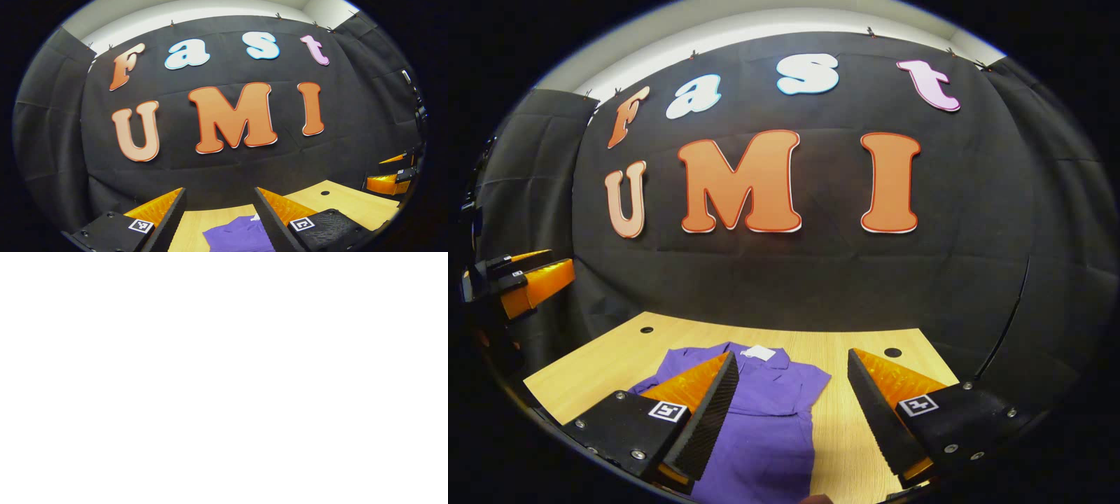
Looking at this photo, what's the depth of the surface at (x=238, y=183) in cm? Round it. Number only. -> 65
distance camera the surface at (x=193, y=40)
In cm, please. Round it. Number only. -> 65
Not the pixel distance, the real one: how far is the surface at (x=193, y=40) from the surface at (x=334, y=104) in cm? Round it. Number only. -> 96
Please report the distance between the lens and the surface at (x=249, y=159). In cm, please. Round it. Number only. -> 65
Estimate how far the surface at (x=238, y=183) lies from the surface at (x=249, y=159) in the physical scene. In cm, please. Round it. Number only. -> 15
